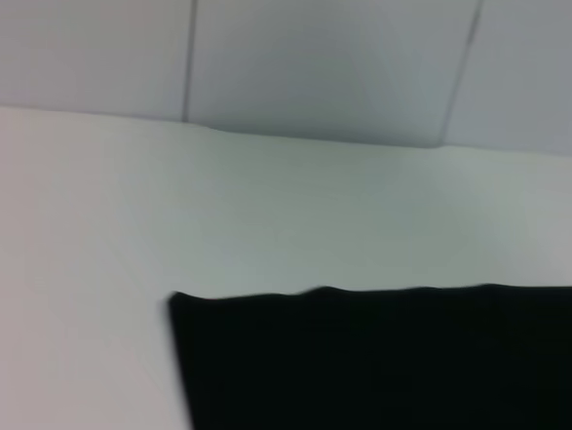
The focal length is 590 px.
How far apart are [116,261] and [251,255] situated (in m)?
0.109

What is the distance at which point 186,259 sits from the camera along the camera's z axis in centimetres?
47.2

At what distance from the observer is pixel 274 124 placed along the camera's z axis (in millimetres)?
799

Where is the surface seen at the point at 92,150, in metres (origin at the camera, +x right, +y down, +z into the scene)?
(-0.209, -0.069, 0.643)

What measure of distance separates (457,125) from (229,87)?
34.4cm

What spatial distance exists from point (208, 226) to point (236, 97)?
291 millimetres

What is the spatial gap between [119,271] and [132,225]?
0.075 m

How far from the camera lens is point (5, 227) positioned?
46.8cm

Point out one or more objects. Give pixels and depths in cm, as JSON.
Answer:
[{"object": "shirt", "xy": [385, 377], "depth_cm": 38.0}, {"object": "pale panelled wall", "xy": [326, 55], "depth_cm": 77.4}]

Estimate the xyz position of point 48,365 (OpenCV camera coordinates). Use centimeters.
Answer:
(-13.6, 8.6, 34.1)

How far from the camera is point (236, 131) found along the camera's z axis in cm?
79.2

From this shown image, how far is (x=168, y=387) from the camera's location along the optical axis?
34.0 centimetres

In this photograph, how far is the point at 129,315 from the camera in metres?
0.395

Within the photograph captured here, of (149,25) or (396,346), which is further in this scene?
(149,25)

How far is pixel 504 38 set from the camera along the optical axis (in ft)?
2.722

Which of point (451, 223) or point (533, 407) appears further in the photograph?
point (451, 223)

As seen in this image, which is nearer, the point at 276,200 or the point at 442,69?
the point at 276,200

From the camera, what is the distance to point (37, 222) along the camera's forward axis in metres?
0.484
